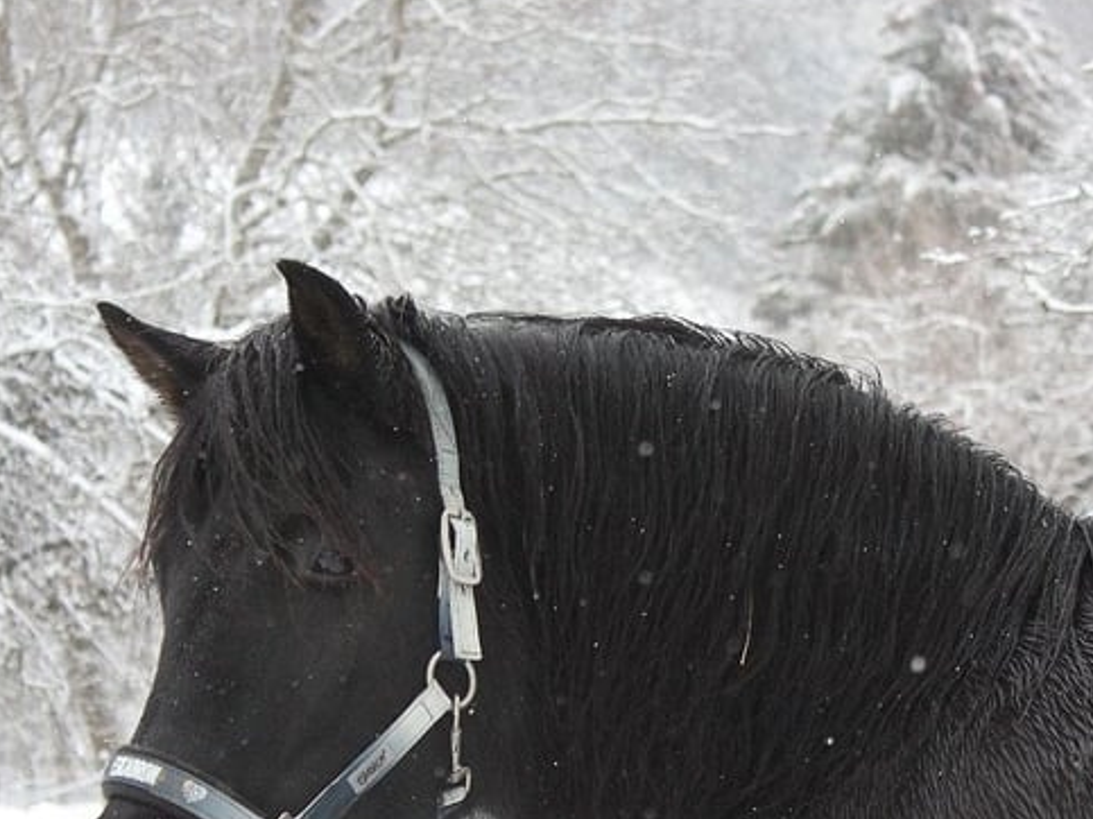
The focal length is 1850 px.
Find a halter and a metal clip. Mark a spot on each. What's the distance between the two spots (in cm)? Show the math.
Halter: at (372, 763), depth ≈ 144.2 cm
Metal clip: at (458, 770), depth ≈ 146.8 cm
Difference in the image plane ≈ 6.6 cm
Depth difference = 146.8 - 144.2 = 2.6 cm
Total distance = sqrt(difference in the image plane^2 + depth difference^2) = sqrt(6.6^2 + 2.6^2) = 7.1 cm
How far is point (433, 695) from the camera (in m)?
1.452
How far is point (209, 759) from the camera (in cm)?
141.3
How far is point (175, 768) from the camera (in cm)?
140.9
